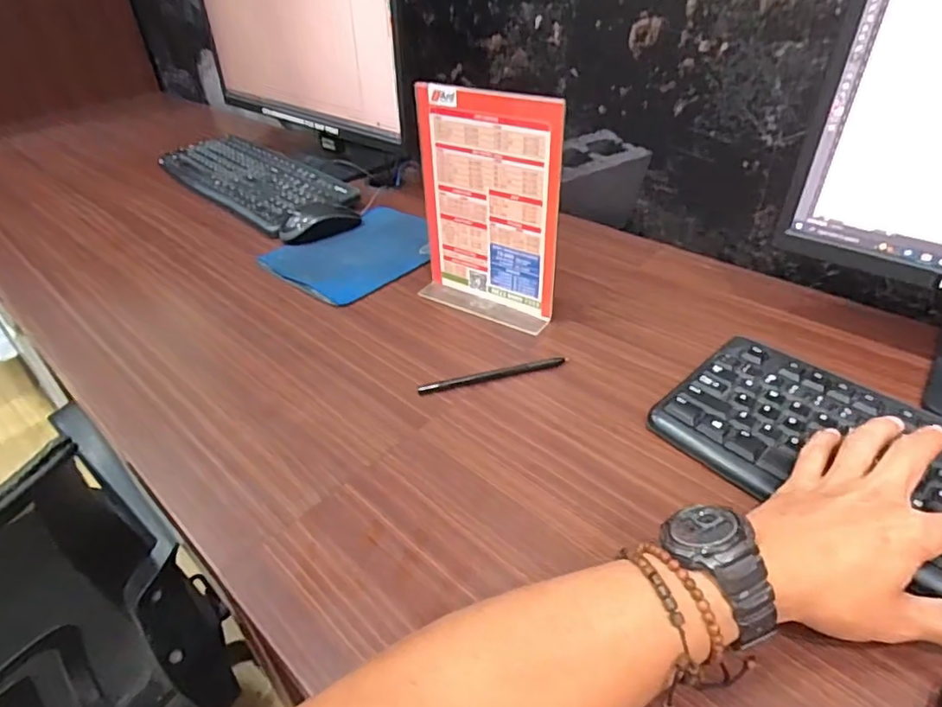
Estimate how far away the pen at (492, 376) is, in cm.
50.0
